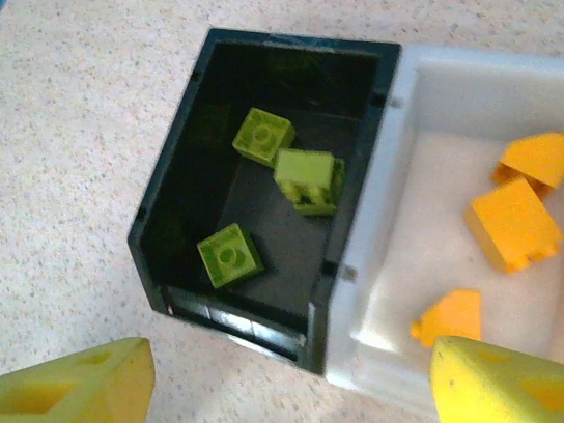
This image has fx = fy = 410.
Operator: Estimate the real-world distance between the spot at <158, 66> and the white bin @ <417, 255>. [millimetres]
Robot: 275
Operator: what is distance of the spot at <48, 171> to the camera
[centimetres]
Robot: 37.0
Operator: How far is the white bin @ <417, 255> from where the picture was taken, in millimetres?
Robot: 253
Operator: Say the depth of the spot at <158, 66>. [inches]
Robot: 14.3
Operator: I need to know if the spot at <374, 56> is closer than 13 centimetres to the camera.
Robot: No.
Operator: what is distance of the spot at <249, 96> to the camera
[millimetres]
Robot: 294
